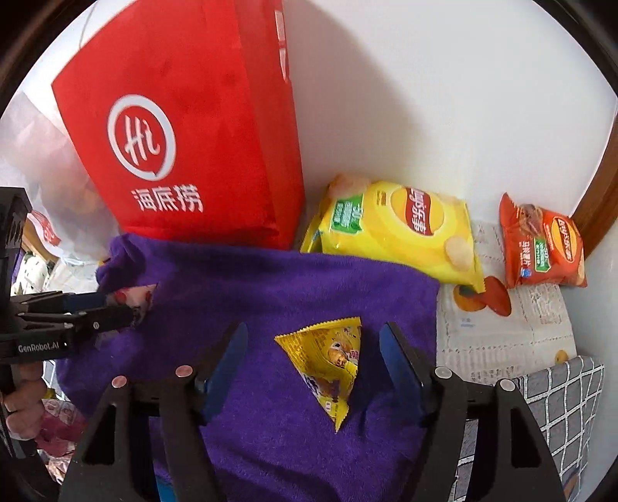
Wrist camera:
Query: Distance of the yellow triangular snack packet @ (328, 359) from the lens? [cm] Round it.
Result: Roughly 12 centimeters.
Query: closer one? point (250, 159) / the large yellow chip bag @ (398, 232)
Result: Point (250, 159) is closer.
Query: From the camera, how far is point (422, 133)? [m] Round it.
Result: Looks like 0.21 meters.
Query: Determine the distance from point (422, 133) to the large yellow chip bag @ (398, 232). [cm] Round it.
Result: Approximately 12 centimeters.
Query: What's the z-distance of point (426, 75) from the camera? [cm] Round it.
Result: About 16 centimeters from the camera.
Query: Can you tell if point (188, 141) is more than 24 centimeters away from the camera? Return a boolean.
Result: false
